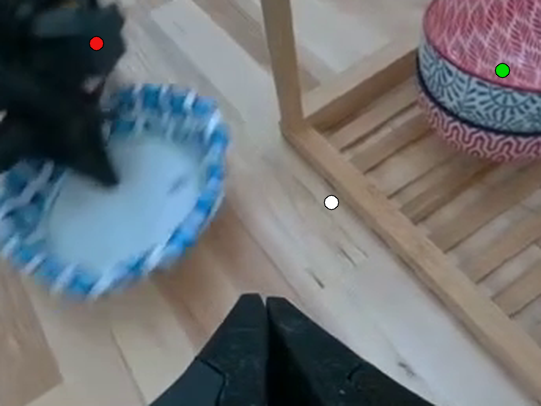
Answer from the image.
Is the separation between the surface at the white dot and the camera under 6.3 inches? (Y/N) N
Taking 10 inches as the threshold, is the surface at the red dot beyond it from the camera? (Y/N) Y
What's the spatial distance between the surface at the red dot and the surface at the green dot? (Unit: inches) 10.1 inches
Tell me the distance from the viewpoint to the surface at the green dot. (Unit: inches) 12.7 inches
